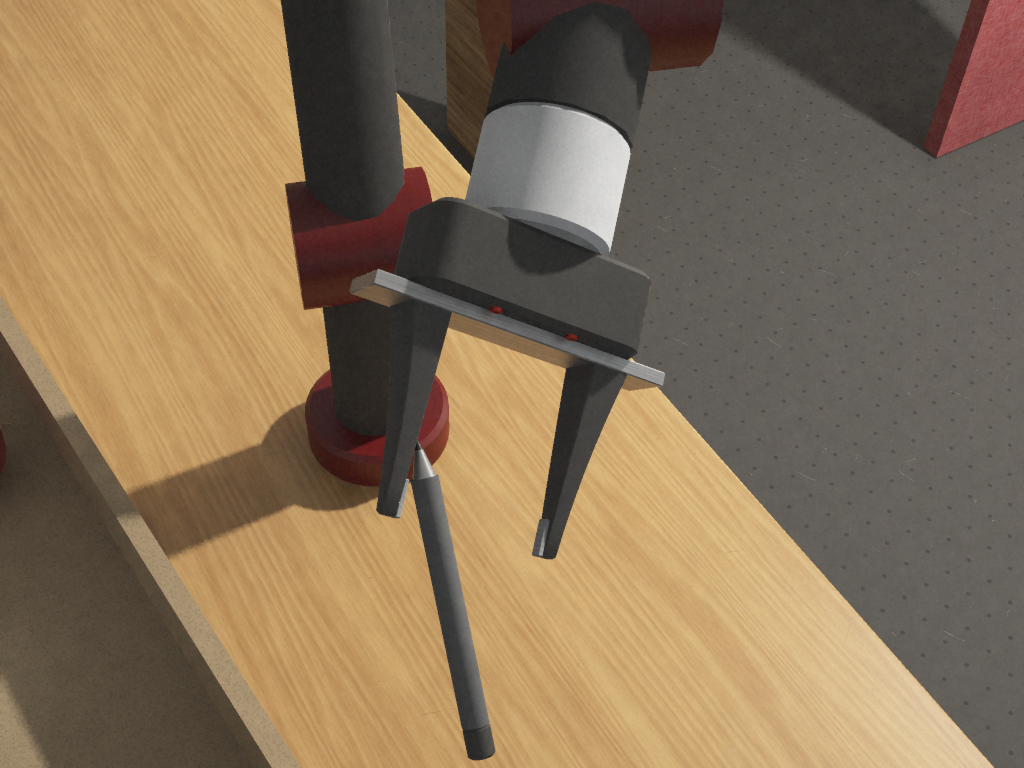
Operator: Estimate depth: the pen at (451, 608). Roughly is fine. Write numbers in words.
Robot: Forty-nine centimetres.
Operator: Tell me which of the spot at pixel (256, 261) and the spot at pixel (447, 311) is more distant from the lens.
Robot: The spot at pixel (256, 261).
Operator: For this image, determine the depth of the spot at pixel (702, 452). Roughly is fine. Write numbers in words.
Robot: Ninety-eight centimetres.
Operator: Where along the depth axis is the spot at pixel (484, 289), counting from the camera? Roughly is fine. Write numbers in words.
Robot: Forty-nine centimetres.
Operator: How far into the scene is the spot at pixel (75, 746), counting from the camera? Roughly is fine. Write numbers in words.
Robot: Eighty-two centimetres.
